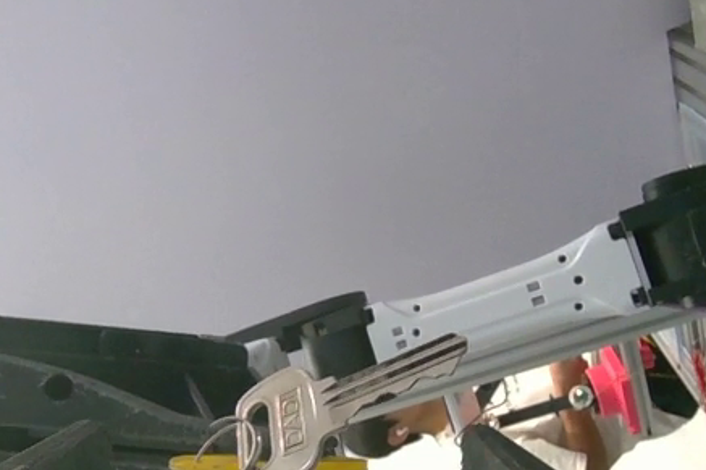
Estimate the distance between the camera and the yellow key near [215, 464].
17.3 centimeters.
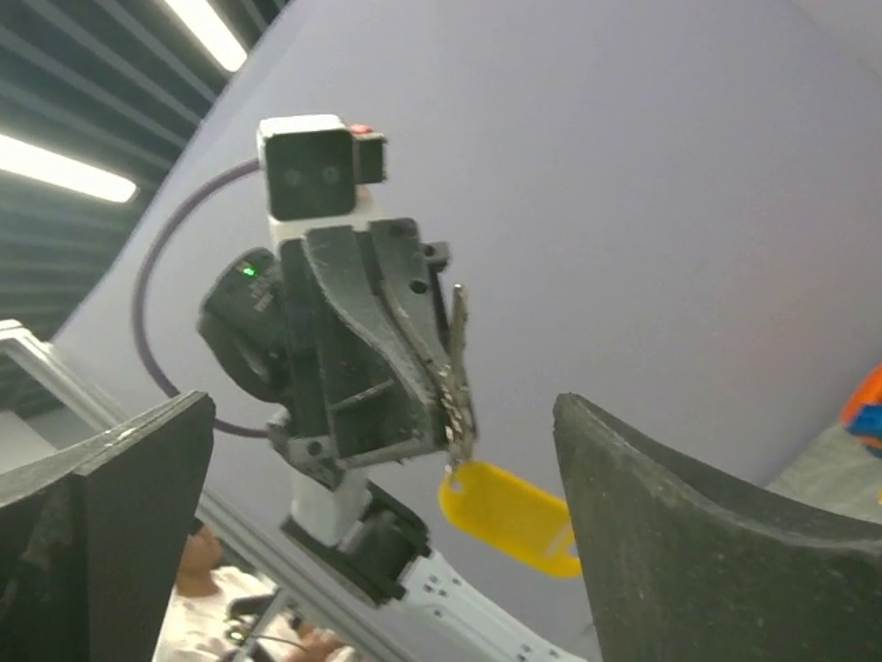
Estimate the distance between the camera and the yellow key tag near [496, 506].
16.9 centimeters.
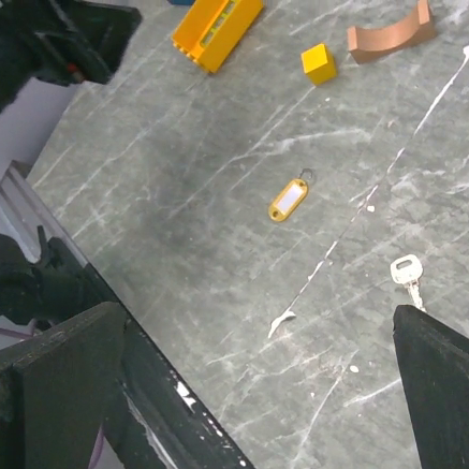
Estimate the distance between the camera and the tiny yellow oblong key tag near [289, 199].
46.7 centimeters.
